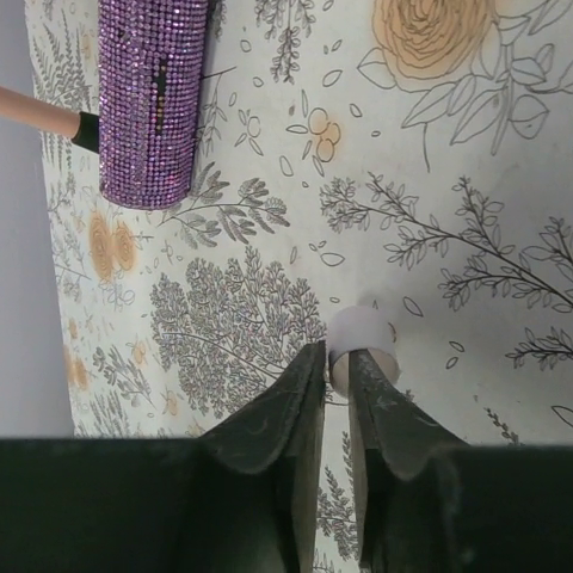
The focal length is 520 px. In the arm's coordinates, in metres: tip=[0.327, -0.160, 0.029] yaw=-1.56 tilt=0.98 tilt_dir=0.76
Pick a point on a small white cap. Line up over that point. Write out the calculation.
Small white cap: pixel (361, 331)
Spot straight below the gripper: (333, 356)
Offset right in the image ≈ 0.004 m
Offset up in the image ≈ 0.007 m
Image right, in the arm's axes = (cos(yaw), sin(yaw)) = (cos(-1.56), sin(-1.56)) = (0.011, -1.000)
Image up, in the arm's axes = (-sin(yaw), cos(yaw)) = (1.000, 0.011)
Move = offset right · image right + offset up · image up = 0.004 · (0.011, -1.000) + 0.007 · (1.000, 0.011) = (0.007, -0.004) m
Goal = tip + move = (0.327, -0.160) + (0.007, -0.004) = (0.334, -0.164) m
Length of the move = √(0.007² + (-0.004)²) = 0.008 m
Lined up before the move (within 0.02 m)? 0.008 < 0.02, so yes
